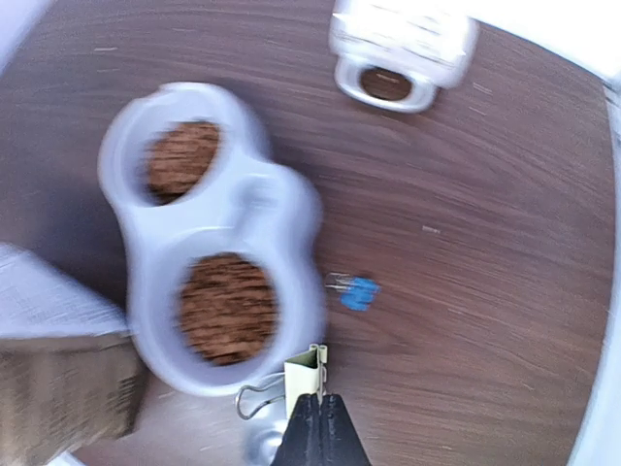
> Tell me the distance from the camera to the point at (418,281). [centimeters]
28.1
> Which is the more distant of the point at (161,141) and the point at (271,174)?
point at (161,141)
> Tell me if the point at (319,121) is farther away than the point at (86,360). (Y/N)
Y
> Compute the depth of the point at (547,108) in camera coordinates. [centimeters]
31.7
> What's the camera's distance to the point at (372,142) in centimeters?
31.3
> I want to know how far the point at (271,174) is from the point at (319,121). [centimeters]
10.1
